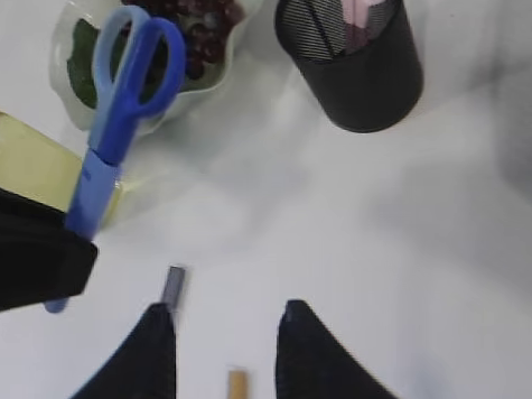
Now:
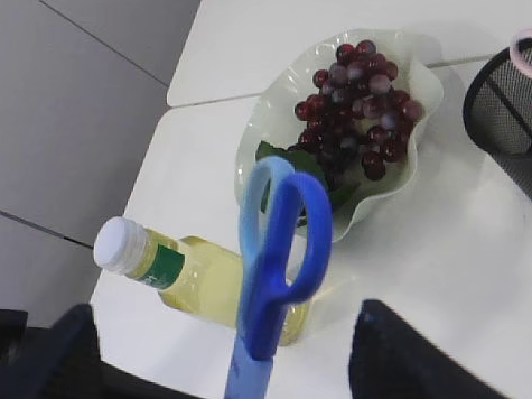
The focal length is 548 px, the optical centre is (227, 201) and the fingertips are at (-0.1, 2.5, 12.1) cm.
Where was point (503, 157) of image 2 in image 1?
[305, 63]
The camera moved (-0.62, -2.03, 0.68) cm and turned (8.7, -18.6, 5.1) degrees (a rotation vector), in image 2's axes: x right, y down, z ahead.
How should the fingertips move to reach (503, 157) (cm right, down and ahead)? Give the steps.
Same point in image 1: (305, 63)
Lens distortion: small
Corrected for the turn = (305, 63) rotated by (-8.7, 18.6, -5.1) degrees = (487, 125)
Shift in y = 125 − 157 = -32 px
Pixels from centre = 125 − 201 = -76 px
Depth = (focal length × move down − pixels from centre × move ahead) ÷ shift = (548 × (-2.03) − (-76) × 0.68) ÷ (-32) = (-1112.44 − (-51.68)) ÷ (-32) = -1060.76 ÷ (-32) = 33.1 cm
Right of the camera ≈ 16.5 cm
Down from the camera ≈ -2.6 cm
Offset = (right, down, depth) − fingertips = (16.5, -2.6, 33.1) − (-0.1, 2.5, 12.1) = (16.6, -5.1, 21.0) cm
If I closed now, would that point be between the fingertips? no
